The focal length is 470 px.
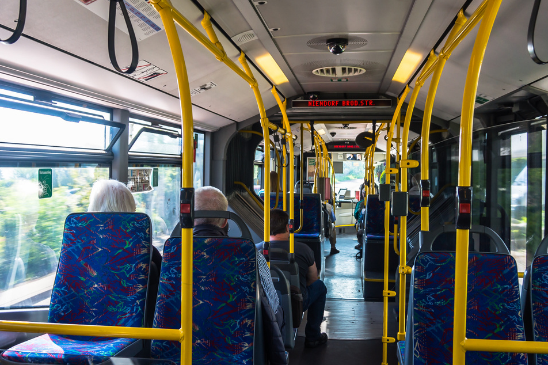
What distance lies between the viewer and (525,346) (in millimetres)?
1511

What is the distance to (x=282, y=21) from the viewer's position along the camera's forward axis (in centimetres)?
345

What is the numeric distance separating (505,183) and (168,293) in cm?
431

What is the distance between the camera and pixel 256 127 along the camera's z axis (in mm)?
7840

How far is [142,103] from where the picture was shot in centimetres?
451

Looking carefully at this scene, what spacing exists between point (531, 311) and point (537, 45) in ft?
5.45

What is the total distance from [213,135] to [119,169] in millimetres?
3186

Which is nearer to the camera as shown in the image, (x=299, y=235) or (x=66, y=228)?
(x=66, y=228)

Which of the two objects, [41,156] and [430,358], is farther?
[41,156]

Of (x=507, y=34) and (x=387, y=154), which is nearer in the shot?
(x=507, y=34)

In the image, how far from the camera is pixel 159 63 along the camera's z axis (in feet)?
11.7

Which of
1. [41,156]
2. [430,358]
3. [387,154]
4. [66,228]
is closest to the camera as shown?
[430,358]

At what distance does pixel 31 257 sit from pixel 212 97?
104 inches

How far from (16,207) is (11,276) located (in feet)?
1.56

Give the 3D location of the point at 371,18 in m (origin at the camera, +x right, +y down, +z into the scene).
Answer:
(0.69, -1.17, 3.43)

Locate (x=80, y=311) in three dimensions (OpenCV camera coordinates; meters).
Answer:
(-1.14, 0.75, 2.70)

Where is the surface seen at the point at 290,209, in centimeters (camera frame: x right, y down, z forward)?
(17, 28, 487)

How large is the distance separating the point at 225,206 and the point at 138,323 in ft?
3.29

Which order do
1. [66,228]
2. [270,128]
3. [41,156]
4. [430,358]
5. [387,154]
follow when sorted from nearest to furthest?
1. [430,358]
2. [66,228]
3. [41,156]
4. [387,154]
5. [270,128]

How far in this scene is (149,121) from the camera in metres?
5.19

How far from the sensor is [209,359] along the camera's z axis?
2.37 metres

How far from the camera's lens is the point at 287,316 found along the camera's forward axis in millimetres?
3537

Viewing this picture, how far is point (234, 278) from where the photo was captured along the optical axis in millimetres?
2428
